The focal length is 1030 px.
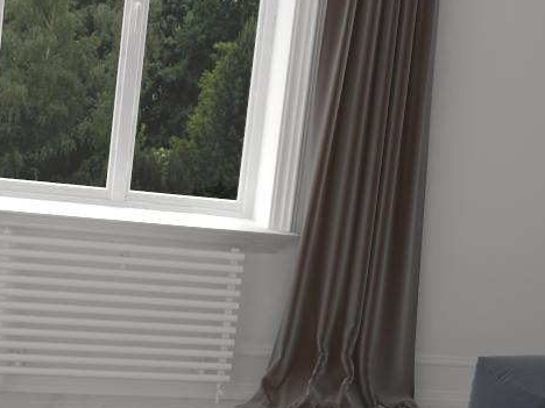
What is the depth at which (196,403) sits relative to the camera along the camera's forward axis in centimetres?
394

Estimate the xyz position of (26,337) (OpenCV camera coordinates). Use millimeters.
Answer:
(-902, 493, 3855)

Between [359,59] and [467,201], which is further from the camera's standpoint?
[467,201]

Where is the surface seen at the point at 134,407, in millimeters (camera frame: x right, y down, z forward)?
(-505, 749, 3819)

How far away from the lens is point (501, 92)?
4184 millimetres

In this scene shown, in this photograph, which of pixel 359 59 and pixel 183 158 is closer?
pixel 359 59

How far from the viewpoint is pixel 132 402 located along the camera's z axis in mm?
3872

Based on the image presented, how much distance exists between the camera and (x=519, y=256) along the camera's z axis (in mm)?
4303

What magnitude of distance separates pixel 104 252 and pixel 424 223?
50.4 inches

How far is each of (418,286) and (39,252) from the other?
1.48 metres

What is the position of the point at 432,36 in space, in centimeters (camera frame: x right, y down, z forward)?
(62, -64, 396)

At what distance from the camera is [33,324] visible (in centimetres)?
386

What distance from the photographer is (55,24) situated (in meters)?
4.09

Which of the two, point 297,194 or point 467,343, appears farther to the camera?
point 467,343

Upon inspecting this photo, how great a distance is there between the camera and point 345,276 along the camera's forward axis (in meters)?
4.00

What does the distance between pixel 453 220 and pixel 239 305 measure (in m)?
0.95

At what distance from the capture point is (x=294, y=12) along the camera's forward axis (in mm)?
3979

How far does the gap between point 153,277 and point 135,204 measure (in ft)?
1.59

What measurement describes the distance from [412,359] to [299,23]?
1.41m

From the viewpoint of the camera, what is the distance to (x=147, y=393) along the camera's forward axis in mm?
3976

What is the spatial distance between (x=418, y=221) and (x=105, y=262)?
1.24m
